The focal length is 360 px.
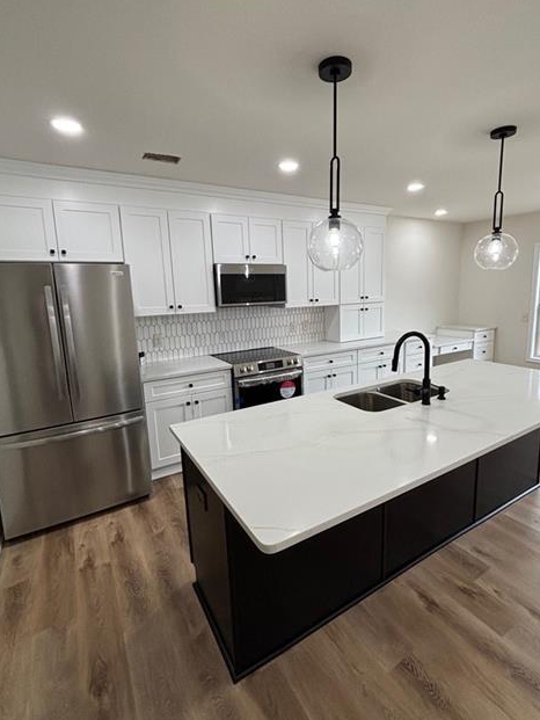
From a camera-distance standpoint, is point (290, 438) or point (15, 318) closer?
point (290, 438)

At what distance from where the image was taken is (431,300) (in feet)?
17.8

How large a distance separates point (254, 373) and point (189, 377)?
0.58m

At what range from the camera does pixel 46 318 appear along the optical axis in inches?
94.7

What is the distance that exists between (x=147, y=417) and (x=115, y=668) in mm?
1657

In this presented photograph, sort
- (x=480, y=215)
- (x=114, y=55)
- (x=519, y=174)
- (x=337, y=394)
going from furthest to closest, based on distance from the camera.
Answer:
(x=480, y=215) → (x=519, y=174) → (x=337, y=394) → (x=114, y=55)

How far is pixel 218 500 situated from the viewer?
4.77 feet

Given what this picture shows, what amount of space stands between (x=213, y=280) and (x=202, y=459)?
2206 mm

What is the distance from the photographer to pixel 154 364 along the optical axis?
3427 mm

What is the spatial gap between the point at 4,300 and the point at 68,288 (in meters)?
0.35

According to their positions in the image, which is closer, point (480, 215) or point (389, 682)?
point (389, 682)

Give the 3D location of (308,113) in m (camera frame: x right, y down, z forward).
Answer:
(0.21, -1.33, 1.86)

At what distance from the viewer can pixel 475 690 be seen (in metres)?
1.42

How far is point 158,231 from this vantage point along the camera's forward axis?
10.1ft

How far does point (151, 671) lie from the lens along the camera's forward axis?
1601mm

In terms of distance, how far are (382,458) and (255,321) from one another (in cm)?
276

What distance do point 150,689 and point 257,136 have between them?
2.81 metres

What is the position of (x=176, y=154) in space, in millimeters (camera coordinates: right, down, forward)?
(-634, -1426, 2467)

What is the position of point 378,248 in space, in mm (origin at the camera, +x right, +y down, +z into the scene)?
(1347, -1382, 4278)

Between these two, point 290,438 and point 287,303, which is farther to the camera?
point 287,303

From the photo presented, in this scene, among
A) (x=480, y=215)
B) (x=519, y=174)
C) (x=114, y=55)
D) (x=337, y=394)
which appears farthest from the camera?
(x=480, y=215)

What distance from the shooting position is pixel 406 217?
4.85m

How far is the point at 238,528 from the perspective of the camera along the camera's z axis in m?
1.39
